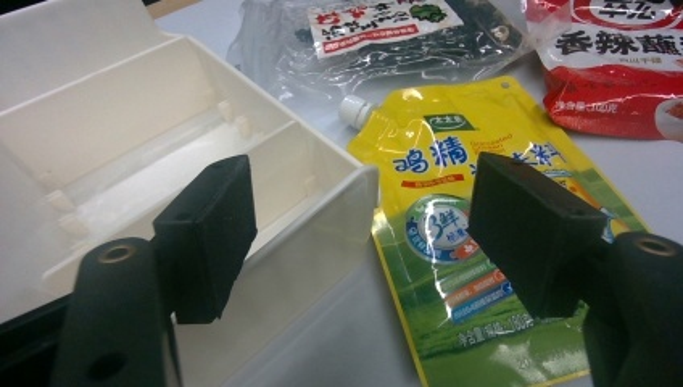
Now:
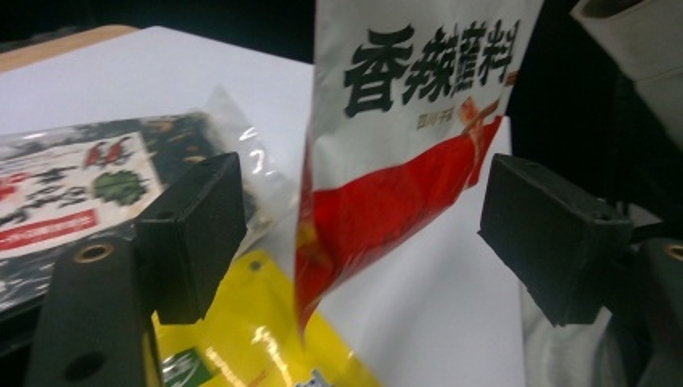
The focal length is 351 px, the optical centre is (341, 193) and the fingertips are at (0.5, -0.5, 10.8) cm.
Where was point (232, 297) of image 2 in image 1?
[489, 98]
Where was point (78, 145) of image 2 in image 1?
out of view
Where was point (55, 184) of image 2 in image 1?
[385, 10]
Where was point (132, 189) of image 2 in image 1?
[437, 14]
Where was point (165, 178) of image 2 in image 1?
[456, 8]
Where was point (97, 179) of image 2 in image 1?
[411, 8]
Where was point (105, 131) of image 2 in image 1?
out of view
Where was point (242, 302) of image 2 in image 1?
[495, 102]
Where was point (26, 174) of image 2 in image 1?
[365, 6]
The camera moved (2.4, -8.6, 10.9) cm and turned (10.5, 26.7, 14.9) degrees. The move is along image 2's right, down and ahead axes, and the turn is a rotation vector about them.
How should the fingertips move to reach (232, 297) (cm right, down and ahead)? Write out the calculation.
Same point in image 1: (489, 98)
Lens distortion: small
With the camera's turn undone = (489, 98) rotated by (-10.5, -26.7, -14.9) degrees = (299, 158)
Disparity in y = 158 - 297 = -139 px
Pixels from centre = 158 - 193 = -35 px
Depth = (focal length · move down - pixels from centre · move ahead) / disparity = (351 · (-8.6) - (-35) · 10.9) / (-139) = (-3018.6 - (-381.5)) / (-139) = -2637.1 / (-139) = 19.0 cm
Right of the camera = (x - centre x) · depth / focal length = (232 - 341) · 19.0 / 351 = -5.9 cm
Down from the camera = (y - centre y) · depth / focal length = (297 - 193) · 19.0 / 351 = 5.6 cm
Offset = (right, down, depth) - fingertips = (-5.9, 5.6, 19.0) - (0.5, -0.5, 10.8) = (-6.4, 6.1, 8.2) cm
Between the fingers? no
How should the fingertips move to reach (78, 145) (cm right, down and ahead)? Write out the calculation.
Same point in image 1: out of view, so can't triangulate
Depth by eye ≈ 24.0 cm
Right of the camera ≈ -18.2 cm
Down from the camera ≈ -3.3 cm
Offset = (right, down, depth) - fingertips = (-18.2, -3.3, 24.0) - (0.5, -0.5, 10.8) = (-18.7, -2.8, 13.2) cm
Between the fingers? no
